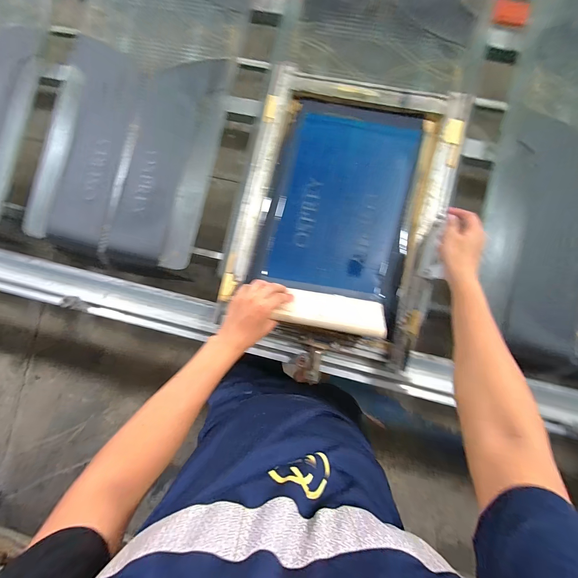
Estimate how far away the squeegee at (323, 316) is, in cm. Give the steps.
Opposite edges: (273, 312), (386, 333)
Actual span ≈ 21.5 cm
Span in the image = √((386 - 273)² + (333 - 312)²) = 115 px
Focal length ≈ 290 px
Distance from the camera = focal length × actual span / span in the image = 290 × 21.5 / 115 = 54.2 cm
